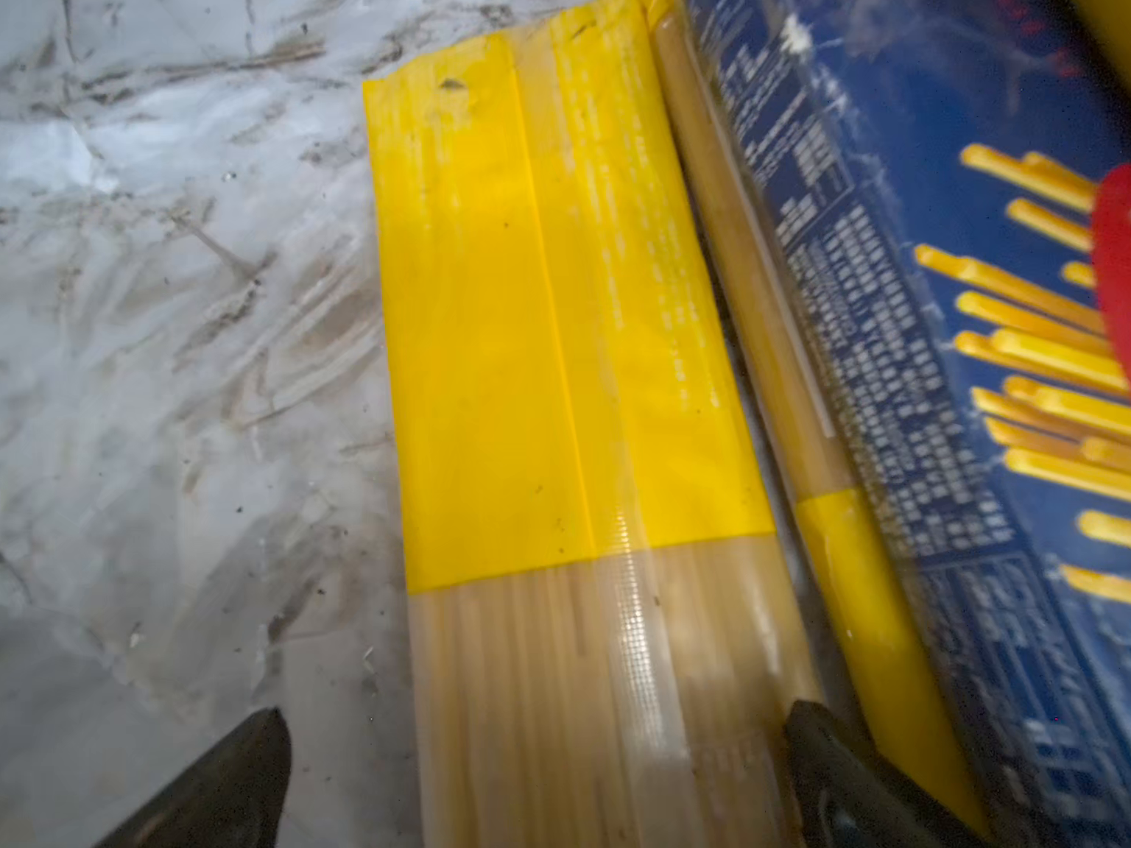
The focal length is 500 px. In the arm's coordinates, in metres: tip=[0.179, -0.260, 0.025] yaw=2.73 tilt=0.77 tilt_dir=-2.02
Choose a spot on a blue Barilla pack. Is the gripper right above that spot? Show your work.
Blue Barilla pack: pixel (913, 376)
Spot straight below the gripper: (536, 744)
Gap right in the image ~ 0.061 m
Gap up in the image ~ 0.056 m
Image right, in the arm's axes = (cos(yaw), sin(yaw)) = (cos(2.73), sin(2.73)) = (-0.916, 0.400)
Image up, in the arm's axes = (-sin(yaw), cos(yaw)) = (-0.400, -0.916)
Move = gap right * image right + gap up * image up = 0.061 * (-0.916, 0.400) + 0.056 * (-0.400, -0.916) = (-0.078, -0.027) m
Target = tip + move = (0.179, -0.260) + (-0.078, -0.027) = (0.101, -0.287) m
Distance to move = sqrt((-0.078)**2 + (-0.027)**2) = 0.083 m
Lined up (within 0.02 m)? 0.083 >= 0.02, so no
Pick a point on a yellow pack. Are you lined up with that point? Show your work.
Yellow pack: pixel (532, 338)
Spot straight below the gripper: (536, 744)
Gap right in the image ~ -0.001 m
Gap up in the image ~ 0.076 m
Image right, in the arm's axes = (cos(yaw), sin(yaw)) = (cos(2.73), sin(2.73)) = (-0.916, 0.400)
Image up, in the arm's axes = (-sin(yaw), cos(yaw)) = (-0.400, -0.916)
Move = gap right * image right + gap up * image up = -0.001 * (-0.916, 0.400) + 0.076 * (-0.400, -0.916) = (-0.029, -0.070) m
Target = tip + move = (0.179, -0.260) + (-0.029, -0.070) = (0.150, -0.330) m
Distance to move = sqrt((-0.029)**2 + (-0.070)**2) = 0.076 m
Lined up (within 0.02 m)? 0.076 >= 0.02, so no
